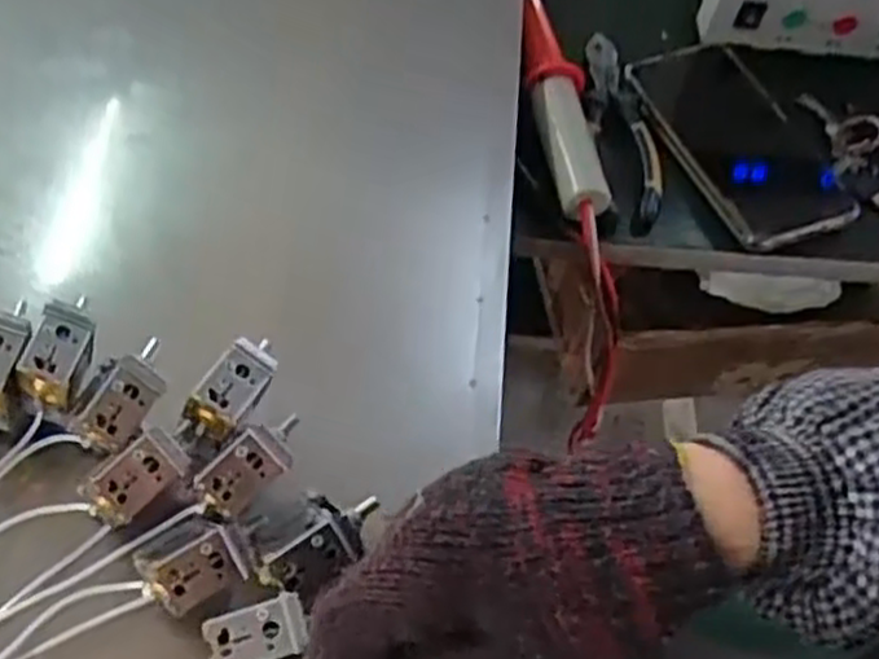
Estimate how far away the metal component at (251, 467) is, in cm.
40.8
